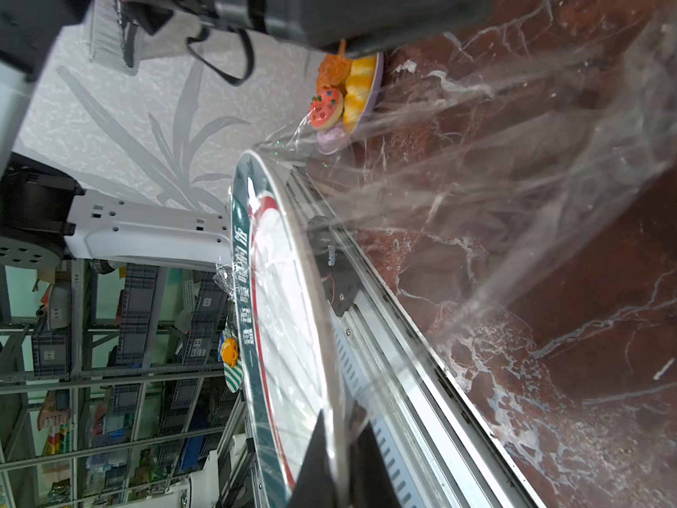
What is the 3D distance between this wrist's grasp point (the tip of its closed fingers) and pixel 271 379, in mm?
100

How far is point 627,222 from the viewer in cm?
19.2

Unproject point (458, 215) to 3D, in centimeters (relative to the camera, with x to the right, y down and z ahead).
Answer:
(12.8, -3.8, 30.3)

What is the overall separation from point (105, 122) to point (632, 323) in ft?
2.603

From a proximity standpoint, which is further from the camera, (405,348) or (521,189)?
(405,348)

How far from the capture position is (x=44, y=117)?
522 mm

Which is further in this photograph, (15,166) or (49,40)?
(15,166)

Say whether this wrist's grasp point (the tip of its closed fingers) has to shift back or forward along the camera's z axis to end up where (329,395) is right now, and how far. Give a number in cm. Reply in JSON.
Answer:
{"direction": "back", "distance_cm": 2.6}

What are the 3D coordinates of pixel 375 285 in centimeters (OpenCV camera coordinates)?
(5.3, 4.2, 40.1)

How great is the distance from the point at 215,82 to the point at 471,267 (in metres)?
0.590

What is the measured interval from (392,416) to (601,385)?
0.690 feet

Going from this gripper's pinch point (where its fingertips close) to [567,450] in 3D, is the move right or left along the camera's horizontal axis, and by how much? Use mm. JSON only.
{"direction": "right", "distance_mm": 163}

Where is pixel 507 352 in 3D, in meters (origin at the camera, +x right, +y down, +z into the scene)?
(0.146, 0.079, 0.245)

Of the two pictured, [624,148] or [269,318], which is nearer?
[269,318]

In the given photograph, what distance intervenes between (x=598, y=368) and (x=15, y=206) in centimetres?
52.2

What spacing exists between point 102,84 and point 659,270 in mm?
781

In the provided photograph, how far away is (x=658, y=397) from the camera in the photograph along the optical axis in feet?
0.558

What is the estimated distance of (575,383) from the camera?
20.4cm

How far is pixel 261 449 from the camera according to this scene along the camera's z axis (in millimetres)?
186

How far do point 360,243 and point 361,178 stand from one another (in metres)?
0.101

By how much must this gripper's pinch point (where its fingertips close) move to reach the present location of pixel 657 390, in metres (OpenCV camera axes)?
(0.192, 0.026, 0.076)

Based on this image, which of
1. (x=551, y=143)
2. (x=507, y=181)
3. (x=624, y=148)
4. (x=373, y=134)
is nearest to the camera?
(x=624, y=148)

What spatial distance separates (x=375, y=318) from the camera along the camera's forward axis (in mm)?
391

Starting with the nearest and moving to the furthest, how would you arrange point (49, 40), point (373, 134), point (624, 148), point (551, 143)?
point (49, 40) → point (624, 148) → point (551, 143) → point (373, 134)

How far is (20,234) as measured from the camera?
0.277 m

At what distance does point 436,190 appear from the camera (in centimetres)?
33.4

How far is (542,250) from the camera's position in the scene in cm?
23.2
